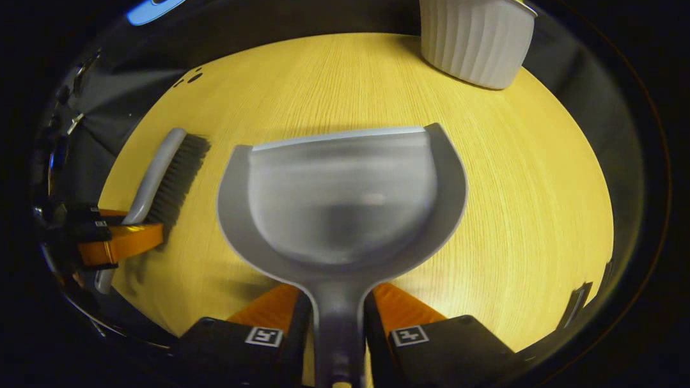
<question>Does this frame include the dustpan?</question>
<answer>Yes.</answer>
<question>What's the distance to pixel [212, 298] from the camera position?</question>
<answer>13.6cm.</answer>
